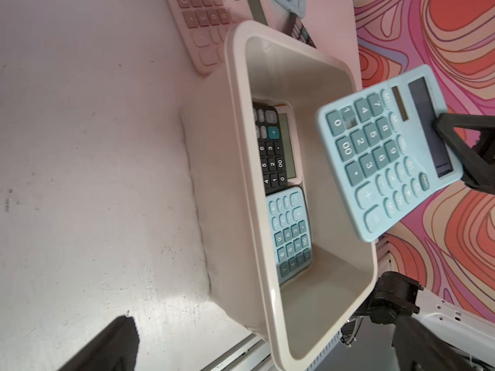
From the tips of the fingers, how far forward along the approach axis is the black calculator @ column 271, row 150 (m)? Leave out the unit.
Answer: 0.275
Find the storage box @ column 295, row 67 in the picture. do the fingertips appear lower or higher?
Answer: lower
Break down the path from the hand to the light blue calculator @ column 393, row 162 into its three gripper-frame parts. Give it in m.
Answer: 0.109 right; 0.007 up; 0.159 forward
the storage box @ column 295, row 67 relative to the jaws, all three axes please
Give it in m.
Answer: 0.019 right; 0.081 up; 0.242 forward
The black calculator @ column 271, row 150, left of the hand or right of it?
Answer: left
